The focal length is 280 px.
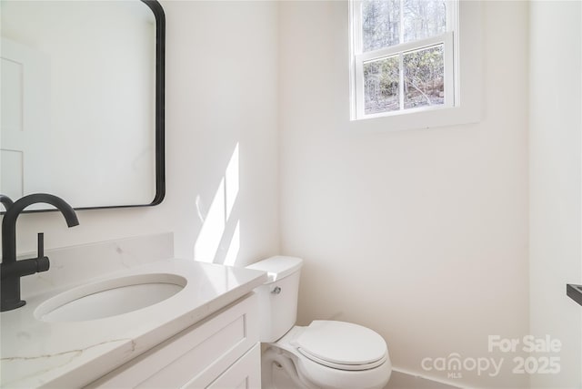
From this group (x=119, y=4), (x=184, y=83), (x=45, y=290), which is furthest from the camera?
(x=184, y=83)

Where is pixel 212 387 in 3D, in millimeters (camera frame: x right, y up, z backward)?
(-192, -471, -692)

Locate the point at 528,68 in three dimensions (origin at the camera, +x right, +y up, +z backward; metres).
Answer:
(1.06, 0.56, -1.26)

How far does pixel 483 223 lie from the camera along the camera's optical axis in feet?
4.45

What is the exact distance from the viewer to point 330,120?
5.65 ft

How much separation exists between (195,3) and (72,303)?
1.27 metres

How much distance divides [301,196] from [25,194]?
1304mm

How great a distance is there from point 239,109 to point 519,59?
4.42 ft

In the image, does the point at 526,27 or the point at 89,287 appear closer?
the point at 89,287

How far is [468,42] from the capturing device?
4.45 ft

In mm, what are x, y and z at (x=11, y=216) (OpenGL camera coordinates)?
(-652, -51, -661)

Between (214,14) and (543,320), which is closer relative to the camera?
(543,320)

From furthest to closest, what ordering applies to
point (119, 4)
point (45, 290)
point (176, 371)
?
point (119, 4), point (45, 290), point (176, 371)

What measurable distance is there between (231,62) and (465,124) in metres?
1.21

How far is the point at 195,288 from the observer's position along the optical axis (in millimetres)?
763

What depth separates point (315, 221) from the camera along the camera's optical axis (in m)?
1.76

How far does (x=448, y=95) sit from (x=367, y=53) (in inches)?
20.4

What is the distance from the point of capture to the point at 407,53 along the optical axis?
158 centimetres

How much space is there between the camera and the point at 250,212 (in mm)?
1615

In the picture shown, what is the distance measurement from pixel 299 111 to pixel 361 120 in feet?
1.40

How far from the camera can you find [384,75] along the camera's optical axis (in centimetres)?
165

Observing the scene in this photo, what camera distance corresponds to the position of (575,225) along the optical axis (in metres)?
0.86

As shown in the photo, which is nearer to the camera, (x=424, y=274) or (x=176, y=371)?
(x=176, y=371)
